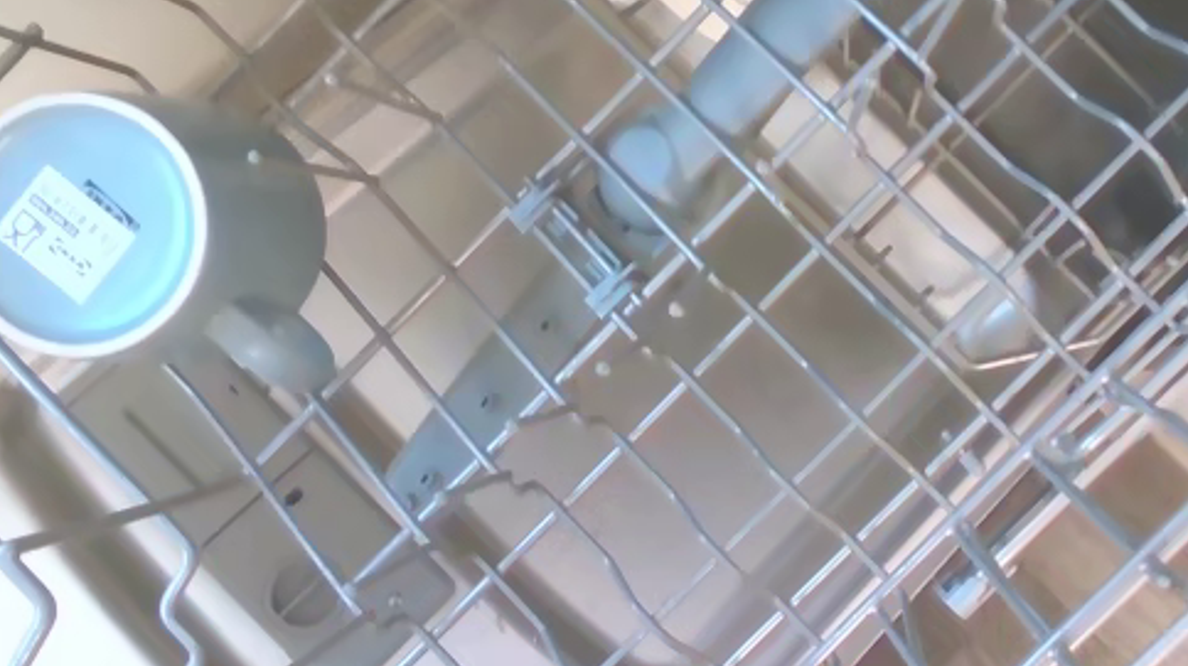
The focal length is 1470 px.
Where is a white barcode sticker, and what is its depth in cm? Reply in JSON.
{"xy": [70, 232], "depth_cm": 42.4}
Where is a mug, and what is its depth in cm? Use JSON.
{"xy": [119, 224], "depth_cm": 42.2}
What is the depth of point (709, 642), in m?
0.769
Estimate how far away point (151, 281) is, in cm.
41.9
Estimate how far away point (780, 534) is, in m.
0.782
